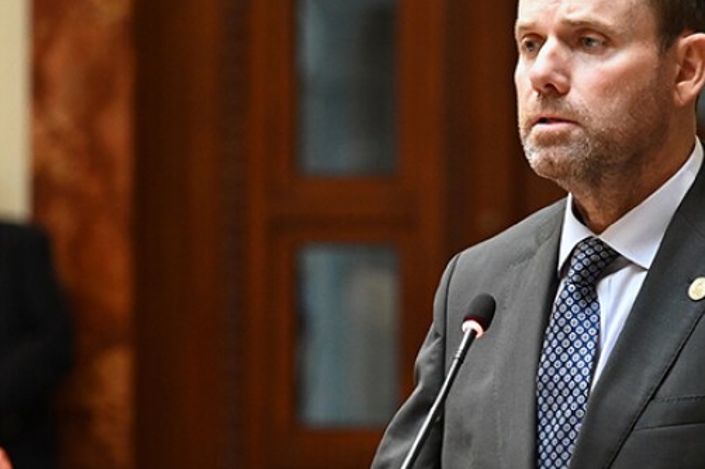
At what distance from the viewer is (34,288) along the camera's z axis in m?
14.3

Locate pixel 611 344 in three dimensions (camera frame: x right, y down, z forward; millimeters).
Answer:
(316, 134, 5095)

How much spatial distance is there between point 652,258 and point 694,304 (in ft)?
0.66

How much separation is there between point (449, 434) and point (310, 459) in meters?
10.1

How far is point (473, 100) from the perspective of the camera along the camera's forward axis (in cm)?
1511

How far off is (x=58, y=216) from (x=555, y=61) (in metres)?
9.92

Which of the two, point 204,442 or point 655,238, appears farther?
point 204,442

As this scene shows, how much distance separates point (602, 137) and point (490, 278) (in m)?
0.52

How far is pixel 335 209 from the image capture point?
15345 millimetres

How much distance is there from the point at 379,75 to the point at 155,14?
0.85 m

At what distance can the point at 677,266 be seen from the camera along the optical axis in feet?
16.5

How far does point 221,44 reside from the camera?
15263mm

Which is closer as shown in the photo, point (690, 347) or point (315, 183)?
point (690, 347)

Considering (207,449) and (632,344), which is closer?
(632,344)

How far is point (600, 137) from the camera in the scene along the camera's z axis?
502 cm

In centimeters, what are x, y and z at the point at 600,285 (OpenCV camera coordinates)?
(31, 6, 522)

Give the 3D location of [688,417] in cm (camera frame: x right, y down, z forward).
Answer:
(39, 21, 480)

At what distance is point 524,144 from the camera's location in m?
5.15

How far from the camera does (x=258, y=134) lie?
15.3 m

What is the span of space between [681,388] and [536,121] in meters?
0.42

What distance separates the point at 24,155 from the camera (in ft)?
48.8
